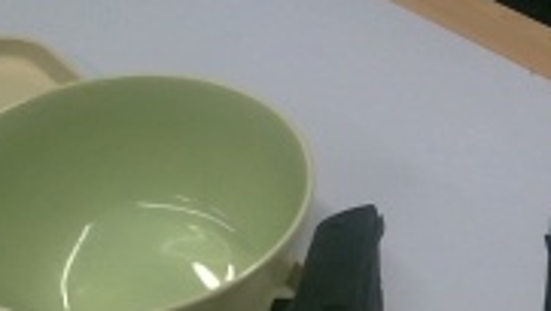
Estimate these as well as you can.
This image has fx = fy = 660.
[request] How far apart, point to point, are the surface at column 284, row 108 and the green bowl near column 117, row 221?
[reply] 0.117 metres
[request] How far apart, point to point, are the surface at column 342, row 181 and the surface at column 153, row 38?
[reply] 0.168 metres
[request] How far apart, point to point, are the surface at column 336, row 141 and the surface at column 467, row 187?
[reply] 0.073 metres
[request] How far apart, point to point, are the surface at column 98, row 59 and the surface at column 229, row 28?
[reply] 0.080 metres
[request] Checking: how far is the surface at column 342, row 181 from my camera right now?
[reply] 0.327 metres
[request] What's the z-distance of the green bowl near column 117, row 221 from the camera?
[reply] 0.297 metres
